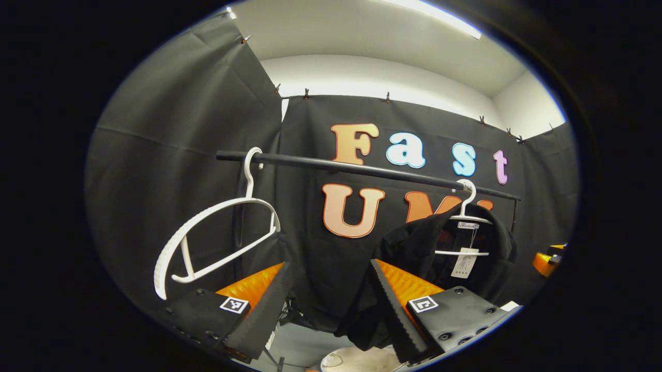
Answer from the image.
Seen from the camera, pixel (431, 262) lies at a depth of 30 centimeters.
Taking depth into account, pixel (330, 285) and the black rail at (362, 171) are 99 centimeters apart.
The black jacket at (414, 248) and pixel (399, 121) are 91 centimeters apart.
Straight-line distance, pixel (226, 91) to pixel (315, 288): 132 centimeters.
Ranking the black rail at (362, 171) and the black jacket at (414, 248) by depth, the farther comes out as the black jacket.
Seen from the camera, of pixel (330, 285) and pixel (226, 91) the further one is pixel (330, 285).
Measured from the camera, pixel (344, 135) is 94 centimeters away.
